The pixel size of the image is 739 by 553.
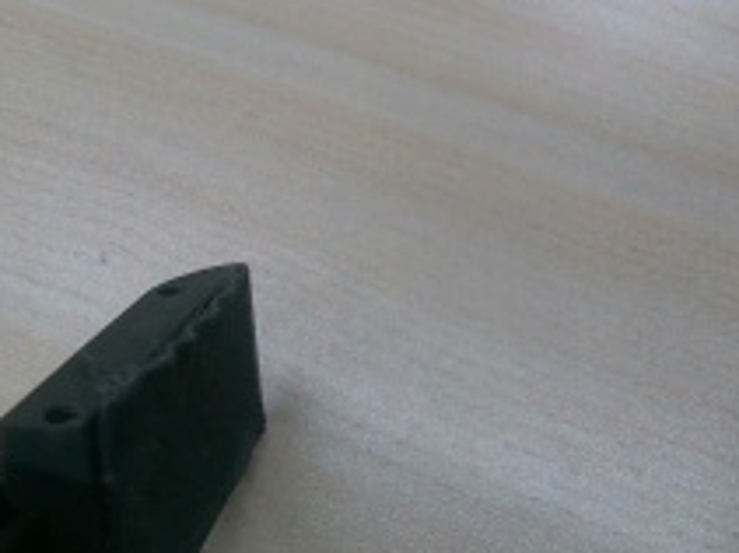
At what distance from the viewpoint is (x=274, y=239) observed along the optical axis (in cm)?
12.6

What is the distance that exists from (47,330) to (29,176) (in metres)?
0.030

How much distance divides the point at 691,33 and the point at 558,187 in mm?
43

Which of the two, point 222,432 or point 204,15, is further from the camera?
point 204,15

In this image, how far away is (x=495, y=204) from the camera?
0.123 m

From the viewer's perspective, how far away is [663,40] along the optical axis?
13.4 centimetres

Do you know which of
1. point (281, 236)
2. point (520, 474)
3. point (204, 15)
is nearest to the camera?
point (520, 474)

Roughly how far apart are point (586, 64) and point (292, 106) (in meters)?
0.053

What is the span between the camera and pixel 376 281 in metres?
0.119

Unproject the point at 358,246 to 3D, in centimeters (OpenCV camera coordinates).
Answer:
(-0.1, -0.5, 12.3)

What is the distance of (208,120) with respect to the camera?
0.455ft

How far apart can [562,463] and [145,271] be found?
0.233ft

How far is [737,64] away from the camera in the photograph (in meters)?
0.129

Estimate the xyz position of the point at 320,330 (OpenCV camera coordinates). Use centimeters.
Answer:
(-0.7, 0.8, 11.7)

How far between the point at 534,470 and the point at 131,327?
56 millimetres

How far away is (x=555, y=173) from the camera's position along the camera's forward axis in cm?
12.4

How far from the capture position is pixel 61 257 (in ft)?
0.425

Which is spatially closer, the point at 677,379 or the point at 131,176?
the point at 677,379

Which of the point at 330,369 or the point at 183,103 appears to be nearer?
the point at 330,369

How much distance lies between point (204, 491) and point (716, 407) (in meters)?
0.069

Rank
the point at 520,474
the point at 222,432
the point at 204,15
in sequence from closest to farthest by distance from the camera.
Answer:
the point at 222,432, the point at 520,474, the point at 204,15

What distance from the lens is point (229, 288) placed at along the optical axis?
8.6 cm

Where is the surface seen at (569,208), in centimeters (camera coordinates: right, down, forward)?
(3.3, -1.1, 12.0)
